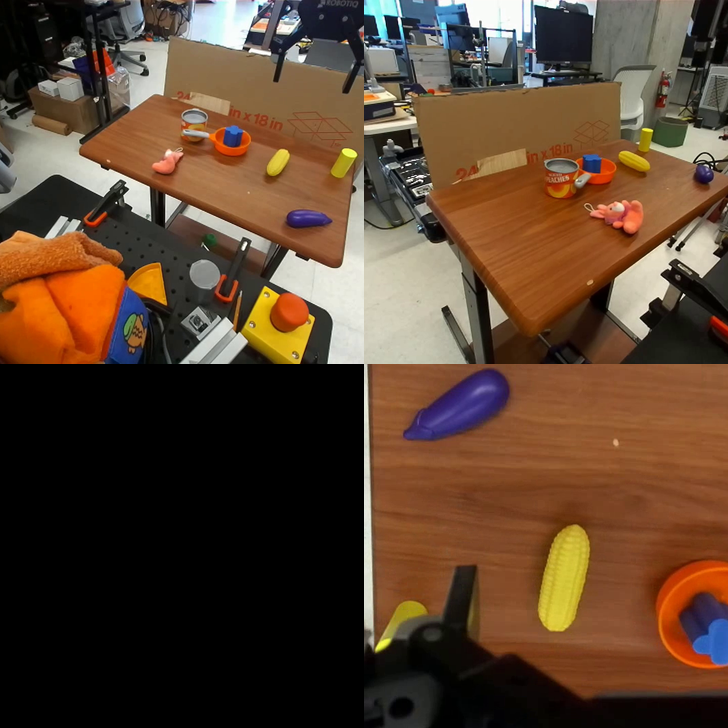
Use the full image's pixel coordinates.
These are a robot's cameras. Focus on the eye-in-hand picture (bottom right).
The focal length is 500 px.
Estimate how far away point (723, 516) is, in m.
0.41
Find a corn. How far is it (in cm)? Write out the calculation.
Location: (563, 578)
Endpoints: (553, 631), (575, 524)
Size in pixels = √((575 − 553)² + (631 − 524)²) = 109 px
Real size ≈ 8.9 cm
Distance = focal length × real size / size in pixels = 500 × 8.9 / 109 = 40.8 cm
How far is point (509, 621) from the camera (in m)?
0.45
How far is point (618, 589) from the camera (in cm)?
43.3
